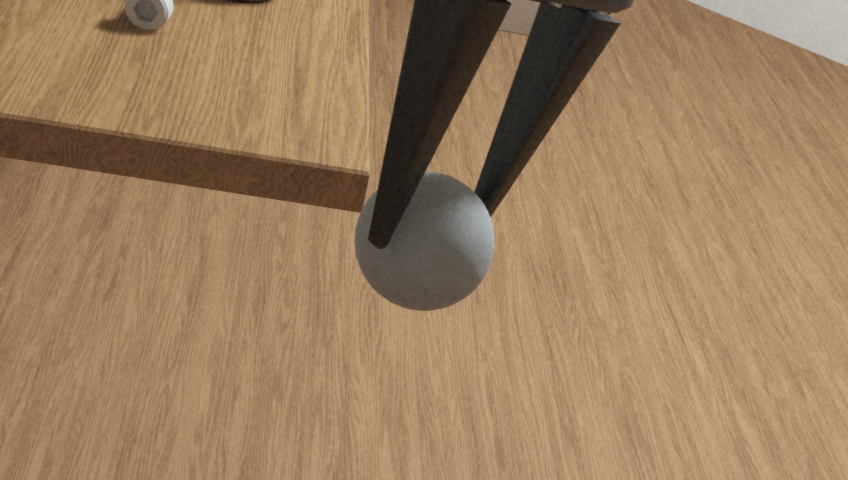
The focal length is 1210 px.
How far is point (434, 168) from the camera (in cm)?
236.9
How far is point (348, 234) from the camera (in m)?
2.095
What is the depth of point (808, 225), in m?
2.493
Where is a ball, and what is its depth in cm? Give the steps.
Pixel: (429, 246)
Opposite edges: (360, 268), (490, 218)
Size in pixels = √((490 − 360)² + (268 − 218)²) = 139 px
Real size ≈ 5.5 cm
Depth = focal length × real size ÷ size in pixels = 1210 × 5.5 ÷ 139 = 47.9 cm
